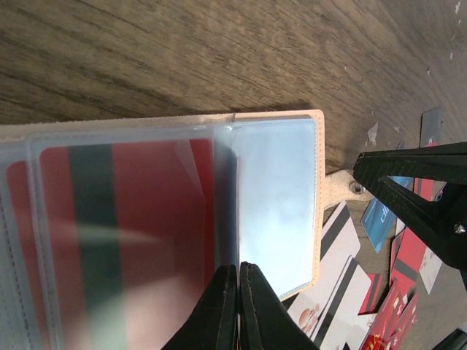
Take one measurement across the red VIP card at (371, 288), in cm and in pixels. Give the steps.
True span ≈ 3.6 cm
Edge pixels: (367, 313), (375, 274)
Apparent span = sqrt((375 - 367)^2 + (313 - 274)^2) = 40 px
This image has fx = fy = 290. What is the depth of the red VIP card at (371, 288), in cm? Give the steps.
Depth = focal length * true span / apparent span = 290 * 3.6 / 40 = 26.1 cm
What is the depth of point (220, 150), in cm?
11.7
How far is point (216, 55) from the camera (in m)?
0.114
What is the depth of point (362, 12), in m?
0.176
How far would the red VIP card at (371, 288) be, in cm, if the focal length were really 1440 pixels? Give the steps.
Depth = focal length * true span / apparent span = 1440 * 3.6 / 40 = 129.6 cm
